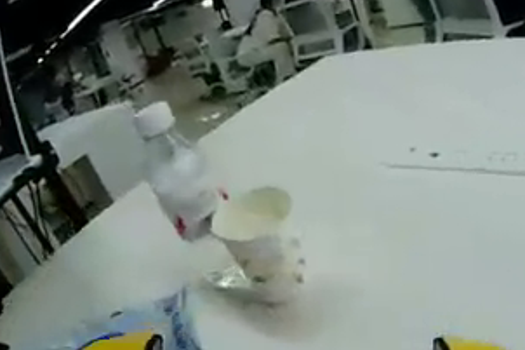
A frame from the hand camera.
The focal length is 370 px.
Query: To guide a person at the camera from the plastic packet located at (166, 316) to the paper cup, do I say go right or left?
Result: right
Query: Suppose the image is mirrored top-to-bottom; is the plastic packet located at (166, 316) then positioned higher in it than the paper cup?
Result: yes
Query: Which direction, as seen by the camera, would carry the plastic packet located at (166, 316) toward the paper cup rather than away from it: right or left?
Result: right
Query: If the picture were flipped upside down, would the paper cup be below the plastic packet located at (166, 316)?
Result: yes
